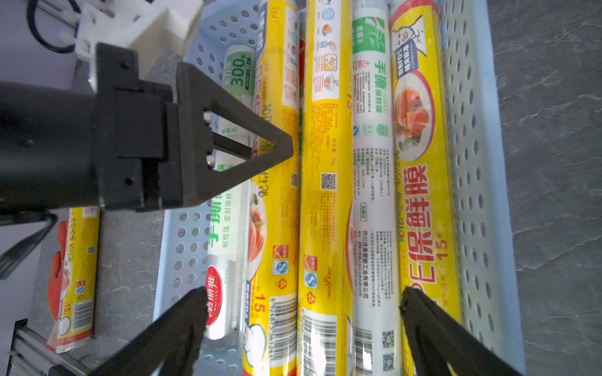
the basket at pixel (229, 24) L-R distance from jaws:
0.08 m left
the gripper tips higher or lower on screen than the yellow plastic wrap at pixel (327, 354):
higher
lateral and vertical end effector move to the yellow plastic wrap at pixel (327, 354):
0.01 m right, 0.06 m down
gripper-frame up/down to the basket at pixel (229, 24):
0.13 m up
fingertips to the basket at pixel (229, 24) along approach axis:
0.22 m
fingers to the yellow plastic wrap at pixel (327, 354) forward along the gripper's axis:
0.01 m
